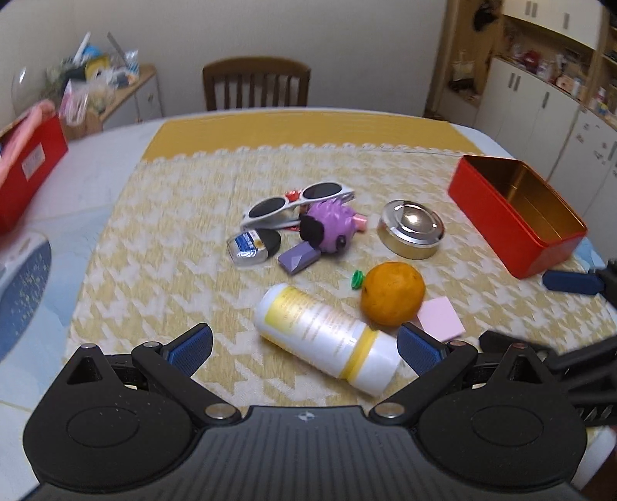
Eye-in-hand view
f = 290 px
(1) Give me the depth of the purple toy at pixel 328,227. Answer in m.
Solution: Around 0.261 m
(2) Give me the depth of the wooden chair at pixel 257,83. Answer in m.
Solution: Around 1.009 m
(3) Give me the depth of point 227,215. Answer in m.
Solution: Around 0.318 m
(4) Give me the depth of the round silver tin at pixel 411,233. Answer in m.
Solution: Around 0.282 m
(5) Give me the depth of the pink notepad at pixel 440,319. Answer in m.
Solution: Around 0.230 m
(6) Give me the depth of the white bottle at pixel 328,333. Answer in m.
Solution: Around 0.183 m
